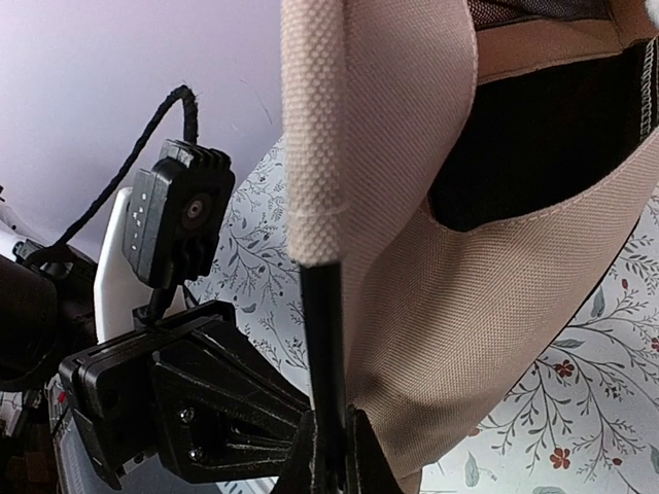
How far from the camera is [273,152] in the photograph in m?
0.64

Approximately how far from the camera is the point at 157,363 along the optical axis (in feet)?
0.37

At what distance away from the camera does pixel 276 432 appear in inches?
4.40

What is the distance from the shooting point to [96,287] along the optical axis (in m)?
0.12

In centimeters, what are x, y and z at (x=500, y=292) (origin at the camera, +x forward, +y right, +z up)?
(8.1, 4.3, -1.2)

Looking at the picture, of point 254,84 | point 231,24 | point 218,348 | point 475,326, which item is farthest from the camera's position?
point 254,84

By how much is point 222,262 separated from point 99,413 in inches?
18.02

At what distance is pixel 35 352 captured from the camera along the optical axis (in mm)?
132

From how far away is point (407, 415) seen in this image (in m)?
0.10

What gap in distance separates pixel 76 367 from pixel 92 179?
22.88 inches

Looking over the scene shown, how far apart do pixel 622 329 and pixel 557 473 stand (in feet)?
0.42

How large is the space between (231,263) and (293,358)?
0.21 metres

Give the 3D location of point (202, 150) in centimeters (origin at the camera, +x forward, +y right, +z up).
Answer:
(11.6, -4.6, 3.4)

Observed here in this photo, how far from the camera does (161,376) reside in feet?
0.37

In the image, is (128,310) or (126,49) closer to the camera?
(128,310)

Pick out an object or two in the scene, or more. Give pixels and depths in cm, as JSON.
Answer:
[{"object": "black pole", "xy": [322, 340], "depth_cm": 5.5}, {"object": "fabric sleeve", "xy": [312, 134], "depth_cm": 4.6}]

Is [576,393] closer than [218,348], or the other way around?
[218,348]

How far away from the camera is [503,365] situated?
8.9 cm
